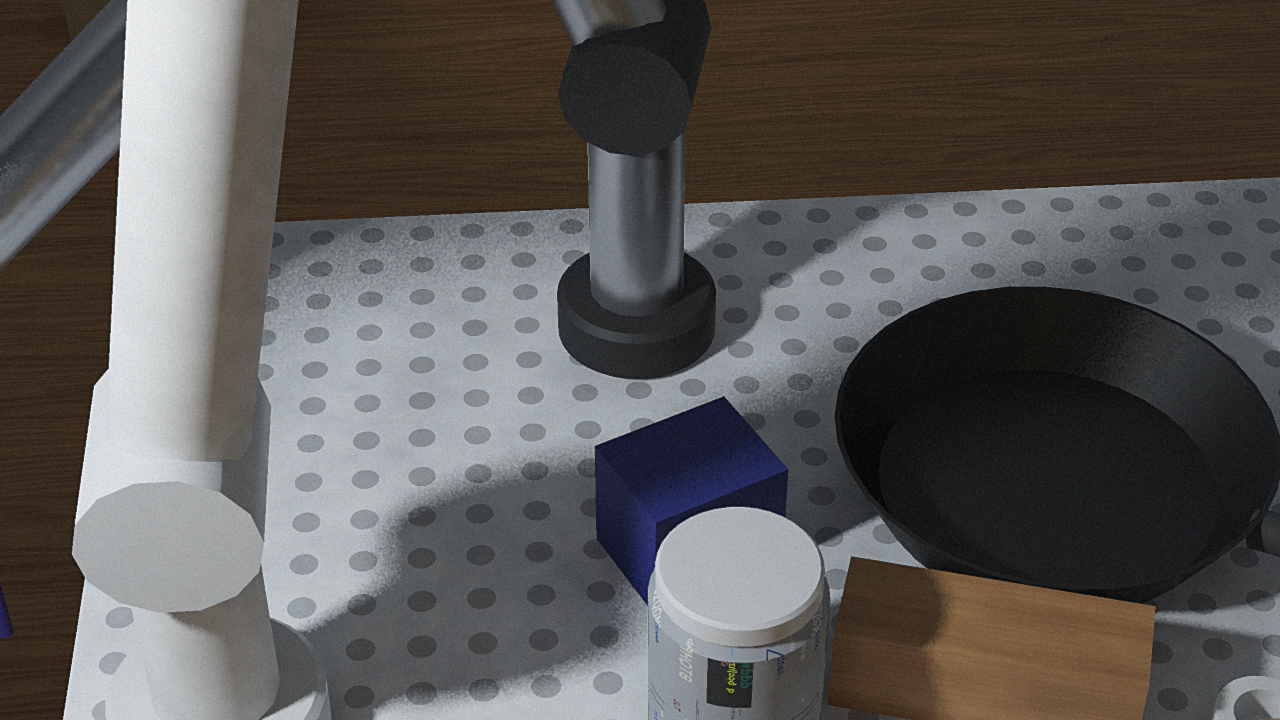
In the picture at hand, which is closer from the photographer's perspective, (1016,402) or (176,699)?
(176,699)

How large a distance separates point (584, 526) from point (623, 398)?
0.347 feet

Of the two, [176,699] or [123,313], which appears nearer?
[123,313]

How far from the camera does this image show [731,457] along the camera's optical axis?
1166mm

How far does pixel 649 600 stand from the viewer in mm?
1059

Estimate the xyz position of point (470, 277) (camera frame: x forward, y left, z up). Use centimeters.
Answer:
(138.7, 10.4, 5.1)

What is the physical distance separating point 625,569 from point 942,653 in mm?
189

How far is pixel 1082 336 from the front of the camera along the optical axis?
4.291 feet

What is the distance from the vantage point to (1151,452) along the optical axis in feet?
4.145

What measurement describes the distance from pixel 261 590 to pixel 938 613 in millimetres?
328

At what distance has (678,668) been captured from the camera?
1.050 meters

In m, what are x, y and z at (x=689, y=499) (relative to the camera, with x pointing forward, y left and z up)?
(1.143, -0.025, -0.071)

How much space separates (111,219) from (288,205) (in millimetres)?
210

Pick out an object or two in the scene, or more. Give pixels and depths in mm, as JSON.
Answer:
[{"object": "jar", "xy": [737, 620], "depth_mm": 1024}]

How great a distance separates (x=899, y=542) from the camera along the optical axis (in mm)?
1215

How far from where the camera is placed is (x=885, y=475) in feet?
4.100

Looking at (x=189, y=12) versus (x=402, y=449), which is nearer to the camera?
(x=189, y=12)

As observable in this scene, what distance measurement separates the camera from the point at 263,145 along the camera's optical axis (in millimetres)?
863
